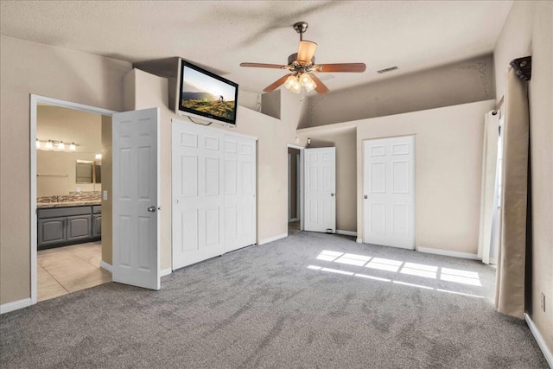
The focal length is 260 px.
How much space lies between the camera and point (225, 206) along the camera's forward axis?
4578 mm

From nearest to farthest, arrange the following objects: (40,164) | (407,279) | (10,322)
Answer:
(10,322)
(407,279)
(40,164)

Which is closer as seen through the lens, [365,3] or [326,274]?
[365,3]

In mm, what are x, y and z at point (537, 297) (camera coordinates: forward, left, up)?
(2146, -2165, -941)

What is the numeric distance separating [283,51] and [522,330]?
4.09m

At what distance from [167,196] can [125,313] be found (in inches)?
62.1

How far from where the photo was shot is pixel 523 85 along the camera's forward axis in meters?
2.37

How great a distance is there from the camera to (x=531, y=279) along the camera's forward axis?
2285mm

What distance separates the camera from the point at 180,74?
139 inches

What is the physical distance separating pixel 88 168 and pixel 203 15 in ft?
17.0

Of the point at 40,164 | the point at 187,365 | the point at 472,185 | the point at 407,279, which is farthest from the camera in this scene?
the point at 40,164

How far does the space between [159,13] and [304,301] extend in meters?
3.44

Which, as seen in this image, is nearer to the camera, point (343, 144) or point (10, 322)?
point (10, 322)

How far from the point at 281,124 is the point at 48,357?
5004mm

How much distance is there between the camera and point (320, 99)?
6.42 metres

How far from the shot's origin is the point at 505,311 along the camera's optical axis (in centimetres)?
242

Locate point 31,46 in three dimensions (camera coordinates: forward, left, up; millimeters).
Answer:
(2867, 2719, 1535)

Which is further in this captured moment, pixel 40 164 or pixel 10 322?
pixel 40 164

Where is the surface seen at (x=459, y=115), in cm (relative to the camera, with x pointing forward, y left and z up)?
(432, -306, 116)

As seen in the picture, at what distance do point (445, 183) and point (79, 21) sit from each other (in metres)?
5.58

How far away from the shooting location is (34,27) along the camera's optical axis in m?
2.69

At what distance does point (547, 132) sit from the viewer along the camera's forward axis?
1930 millimetres

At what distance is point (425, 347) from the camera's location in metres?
2.00
